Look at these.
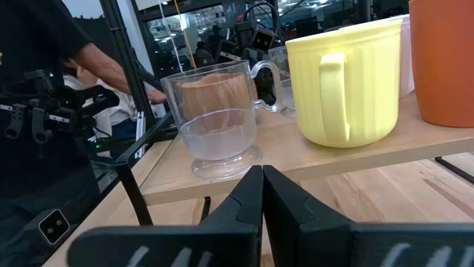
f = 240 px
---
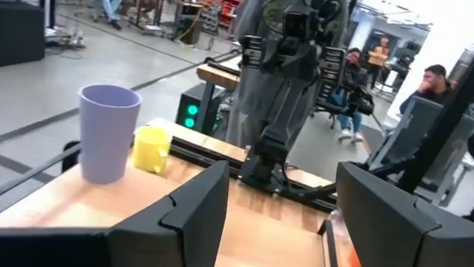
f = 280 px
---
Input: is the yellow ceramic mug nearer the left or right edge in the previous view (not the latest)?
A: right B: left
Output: A
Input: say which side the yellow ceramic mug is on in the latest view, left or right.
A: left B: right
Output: A
